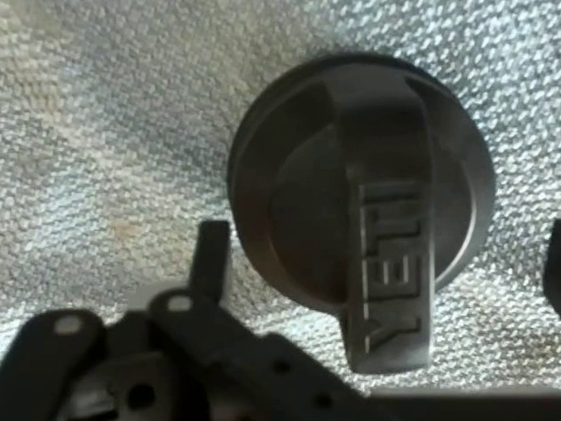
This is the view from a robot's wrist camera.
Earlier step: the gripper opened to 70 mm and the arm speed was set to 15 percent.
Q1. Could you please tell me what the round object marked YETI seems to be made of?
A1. Dark, hard plastic

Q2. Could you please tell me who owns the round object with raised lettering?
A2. Can't tell from the photo

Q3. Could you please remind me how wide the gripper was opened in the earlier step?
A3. 70 mm

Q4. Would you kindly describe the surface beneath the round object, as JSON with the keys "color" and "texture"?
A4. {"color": "silvery grey", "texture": "woven"}

Q5. what depth is pixel [155, 210] at
Report lengths in cm. Number only.
A5. 23.2

Q6. what is distance between the round cap at [305, 200] and pixel [142, 108]
Report lengths in cm. Number only.
A6. 8.2

